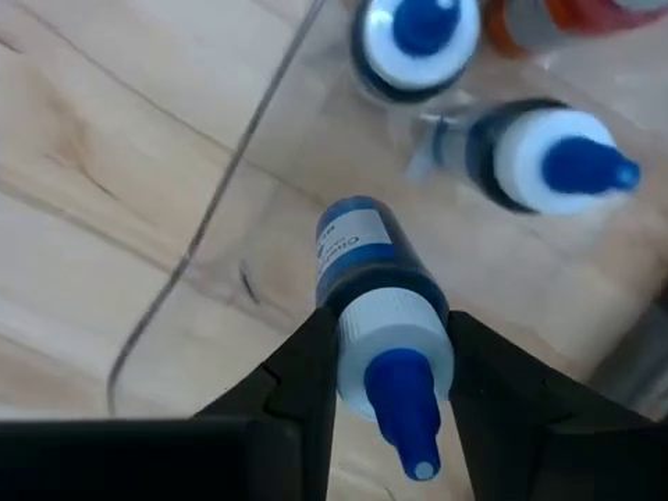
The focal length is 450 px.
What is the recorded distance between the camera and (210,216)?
0.744 ft

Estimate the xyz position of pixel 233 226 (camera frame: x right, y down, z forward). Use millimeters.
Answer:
(-50, -12, 228)

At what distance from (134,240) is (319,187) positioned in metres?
0.10

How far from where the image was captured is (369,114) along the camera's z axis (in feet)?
0.69

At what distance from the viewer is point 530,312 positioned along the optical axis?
23.8cm

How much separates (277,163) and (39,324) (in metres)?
0.16

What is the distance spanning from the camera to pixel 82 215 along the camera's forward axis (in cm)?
22.8

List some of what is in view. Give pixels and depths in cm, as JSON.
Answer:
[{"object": "white collar", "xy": [384, 327], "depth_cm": 9.1}, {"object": "small bottle", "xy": [356, 258], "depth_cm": 11.6}]

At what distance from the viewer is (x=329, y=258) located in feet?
0.42

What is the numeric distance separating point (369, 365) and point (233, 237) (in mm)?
152

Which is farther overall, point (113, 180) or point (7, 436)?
point (113, 180)

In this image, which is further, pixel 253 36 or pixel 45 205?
pixel 45 205

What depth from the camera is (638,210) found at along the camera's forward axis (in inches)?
8.69

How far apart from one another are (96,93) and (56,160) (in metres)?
0.04

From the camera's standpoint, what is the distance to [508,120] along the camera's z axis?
0.12 meters

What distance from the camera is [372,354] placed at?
0.09 metres

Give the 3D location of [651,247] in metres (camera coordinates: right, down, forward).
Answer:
(0.165, -0.002, 0.226)

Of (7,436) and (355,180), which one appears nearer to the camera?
(7,436)
